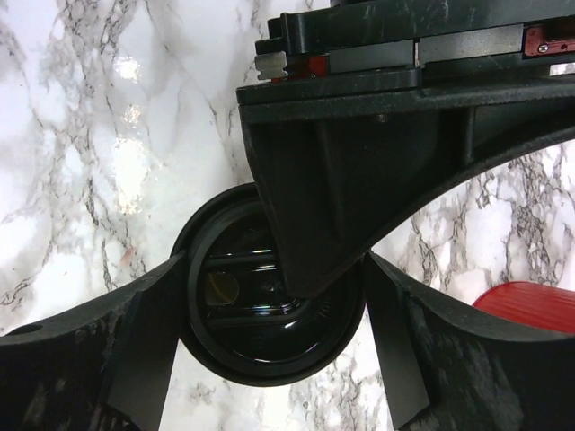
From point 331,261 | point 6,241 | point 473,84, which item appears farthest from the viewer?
point 6,241

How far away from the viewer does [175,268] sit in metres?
0.132

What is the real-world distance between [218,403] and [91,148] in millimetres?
192

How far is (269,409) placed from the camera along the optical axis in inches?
9.69

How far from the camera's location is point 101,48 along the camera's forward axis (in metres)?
0.231

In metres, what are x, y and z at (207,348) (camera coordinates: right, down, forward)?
(-0.033, 0.053, 0.141)

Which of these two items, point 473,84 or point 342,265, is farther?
point 342,265

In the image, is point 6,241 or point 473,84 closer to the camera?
point 473,84

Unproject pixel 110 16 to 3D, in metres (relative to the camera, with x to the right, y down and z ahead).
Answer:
(-0.120, -0.134, 0.232)

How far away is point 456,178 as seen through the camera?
9.7 cm

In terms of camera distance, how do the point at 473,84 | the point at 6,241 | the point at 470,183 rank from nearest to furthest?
the point at 473,84 → the point at 6,241 → the point at 470,183

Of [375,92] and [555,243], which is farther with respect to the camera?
[555,243]

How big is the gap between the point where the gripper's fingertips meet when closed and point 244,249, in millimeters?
14

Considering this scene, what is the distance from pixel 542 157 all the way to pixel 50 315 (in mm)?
382

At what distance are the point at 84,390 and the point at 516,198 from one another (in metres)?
0.310

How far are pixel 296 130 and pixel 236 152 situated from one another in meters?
0.146

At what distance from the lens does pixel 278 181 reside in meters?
0.114

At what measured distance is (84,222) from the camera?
22.8 cm

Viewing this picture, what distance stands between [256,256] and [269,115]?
0.066 metres

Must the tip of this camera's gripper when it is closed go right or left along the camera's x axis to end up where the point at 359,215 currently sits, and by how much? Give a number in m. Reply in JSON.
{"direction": "right", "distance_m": 0.029}

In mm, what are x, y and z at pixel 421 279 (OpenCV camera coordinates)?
(100, 47, 266)

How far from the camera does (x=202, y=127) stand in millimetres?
241

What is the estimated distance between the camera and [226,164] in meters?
0.244

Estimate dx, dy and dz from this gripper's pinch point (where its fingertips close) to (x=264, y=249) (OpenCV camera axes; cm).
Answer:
(-0.5, -0.6, 0.0)

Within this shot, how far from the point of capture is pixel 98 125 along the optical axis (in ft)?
0.756

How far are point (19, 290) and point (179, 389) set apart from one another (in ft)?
0.395

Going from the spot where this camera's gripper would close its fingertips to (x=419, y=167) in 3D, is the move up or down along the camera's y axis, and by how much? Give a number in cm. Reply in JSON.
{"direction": "up", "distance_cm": 3.4}
